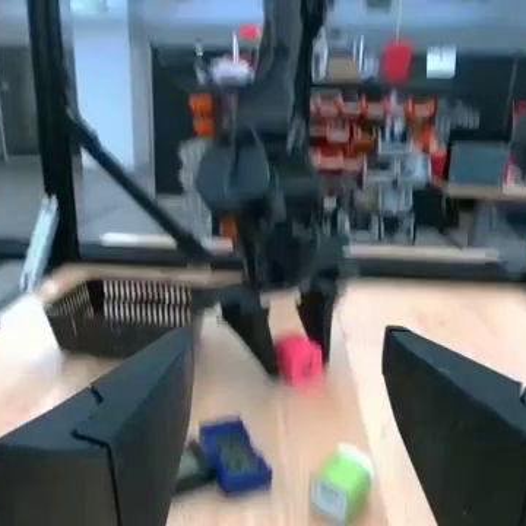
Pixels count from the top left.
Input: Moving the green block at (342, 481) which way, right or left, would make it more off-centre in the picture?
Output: right
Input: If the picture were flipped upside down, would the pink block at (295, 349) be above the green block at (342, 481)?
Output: no
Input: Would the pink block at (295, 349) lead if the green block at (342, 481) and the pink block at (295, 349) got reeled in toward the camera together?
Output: no
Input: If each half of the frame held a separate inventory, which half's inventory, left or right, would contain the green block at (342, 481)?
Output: right
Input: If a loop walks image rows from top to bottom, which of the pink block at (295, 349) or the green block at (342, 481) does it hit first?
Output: the pink block
